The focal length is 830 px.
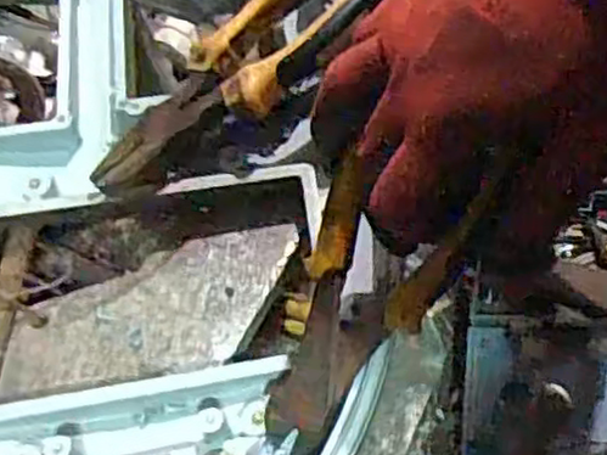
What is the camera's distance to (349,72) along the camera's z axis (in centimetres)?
33.0

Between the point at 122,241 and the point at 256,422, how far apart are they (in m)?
0.140

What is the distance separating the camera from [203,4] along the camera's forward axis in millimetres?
566

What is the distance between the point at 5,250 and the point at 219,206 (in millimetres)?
111

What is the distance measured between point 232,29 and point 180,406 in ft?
0.659

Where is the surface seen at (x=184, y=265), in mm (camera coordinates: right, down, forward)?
(-62, 21, 464)

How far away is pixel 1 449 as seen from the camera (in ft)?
1.312

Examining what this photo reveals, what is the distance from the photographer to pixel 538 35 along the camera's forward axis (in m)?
0.266

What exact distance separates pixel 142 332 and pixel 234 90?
133mm

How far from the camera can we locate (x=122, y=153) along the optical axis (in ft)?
1.488

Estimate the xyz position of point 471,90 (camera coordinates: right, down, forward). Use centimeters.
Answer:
(5.7, -4.7, 27.6)

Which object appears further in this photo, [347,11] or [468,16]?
[347,11]

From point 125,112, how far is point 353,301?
6.42 inches

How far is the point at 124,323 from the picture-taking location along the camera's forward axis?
44.9 cm

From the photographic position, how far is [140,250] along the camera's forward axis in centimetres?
47.5

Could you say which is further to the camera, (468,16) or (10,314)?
(10,314)

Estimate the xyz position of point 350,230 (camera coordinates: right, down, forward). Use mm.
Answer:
(21, 1, 353)

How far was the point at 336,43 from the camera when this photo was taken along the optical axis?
1.494ft

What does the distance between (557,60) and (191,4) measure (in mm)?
348

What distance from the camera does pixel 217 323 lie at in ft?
1.454
